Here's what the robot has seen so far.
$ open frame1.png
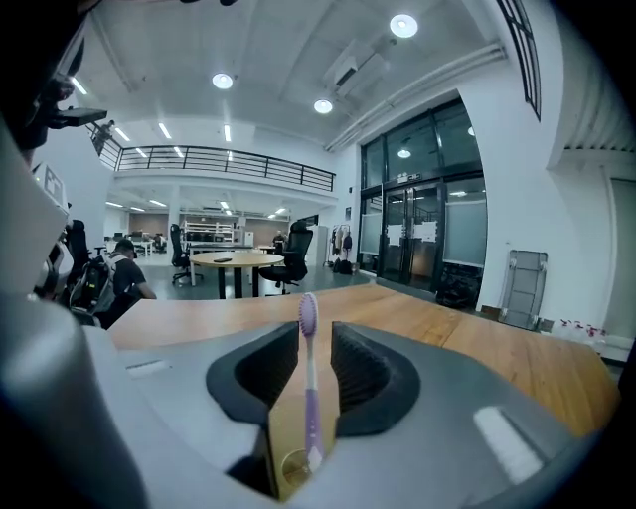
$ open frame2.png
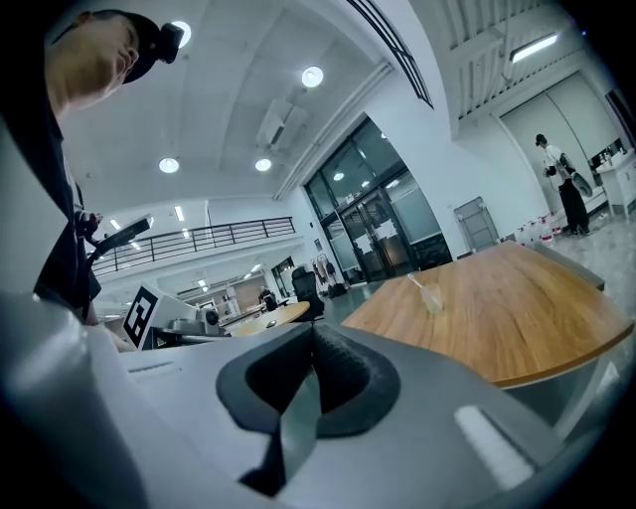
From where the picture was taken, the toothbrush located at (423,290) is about 0.49 meters away.
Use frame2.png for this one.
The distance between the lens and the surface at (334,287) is 4.62 meters.
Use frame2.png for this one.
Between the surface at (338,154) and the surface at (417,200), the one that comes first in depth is the surface at (417,200).
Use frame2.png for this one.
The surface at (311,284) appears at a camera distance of 2.23 meters.
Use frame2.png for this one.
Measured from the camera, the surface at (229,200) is 4.82 meters away.
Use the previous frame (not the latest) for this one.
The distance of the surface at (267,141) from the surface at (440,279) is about 5.88 meters.
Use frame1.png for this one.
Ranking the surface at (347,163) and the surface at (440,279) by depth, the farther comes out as the surface at (347,163).
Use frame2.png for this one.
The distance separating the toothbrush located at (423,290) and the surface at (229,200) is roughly 5.96 meters.
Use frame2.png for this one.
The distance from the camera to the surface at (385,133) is 2.87 meters.
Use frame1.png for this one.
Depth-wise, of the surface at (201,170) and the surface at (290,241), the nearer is the surface at (290,241).
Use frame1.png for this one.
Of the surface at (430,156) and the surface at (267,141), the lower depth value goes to the surface at (430,156).
